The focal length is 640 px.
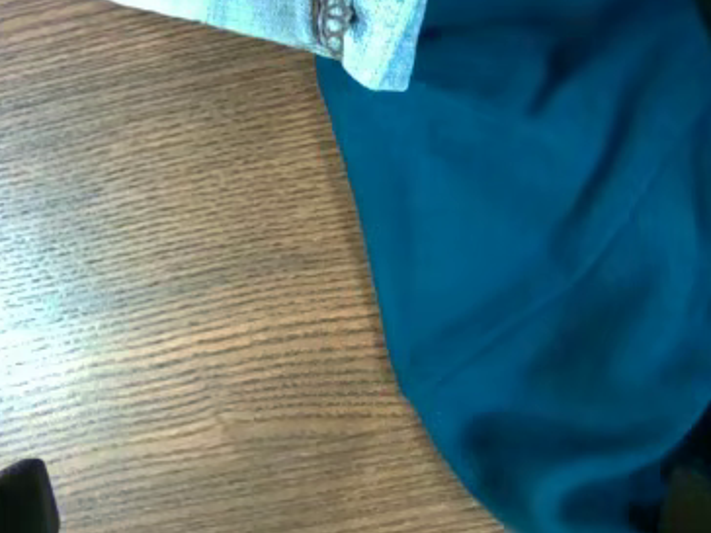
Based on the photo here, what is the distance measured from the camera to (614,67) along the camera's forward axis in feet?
0.471

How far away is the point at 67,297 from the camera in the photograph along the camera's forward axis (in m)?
0.184

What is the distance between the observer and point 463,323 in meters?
0.169

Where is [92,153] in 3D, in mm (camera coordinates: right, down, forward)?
(-75, -32, 182)

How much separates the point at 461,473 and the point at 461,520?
0.018 m

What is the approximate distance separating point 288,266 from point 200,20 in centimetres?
6.9

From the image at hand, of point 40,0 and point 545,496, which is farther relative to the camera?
point 40,0

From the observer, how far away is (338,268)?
0.178m

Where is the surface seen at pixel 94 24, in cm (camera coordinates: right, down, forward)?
(-7.4, -6.9, 18.1)

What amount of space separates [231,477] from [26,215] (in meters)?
0.095

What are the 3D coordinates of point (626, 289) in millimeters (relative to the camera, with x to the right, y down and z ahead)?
(68, 6, 157)

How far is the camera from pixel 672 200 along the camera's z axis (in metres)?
0.147

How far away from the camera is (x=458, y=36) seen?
0.153 m

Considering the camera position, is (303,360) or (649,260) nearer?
(649,260)

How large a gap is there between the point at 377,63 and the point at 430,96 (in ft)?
0.164

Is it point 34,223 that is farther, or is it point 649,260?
point 34,223

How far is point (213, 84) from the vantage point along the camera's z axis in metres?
0.179

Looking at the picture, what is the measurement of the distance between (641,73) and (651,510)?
0.108 metres

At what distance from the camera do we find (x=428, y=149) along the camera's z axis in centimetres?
16.4

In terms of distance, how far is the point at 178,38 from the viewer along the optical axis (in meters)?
0.179
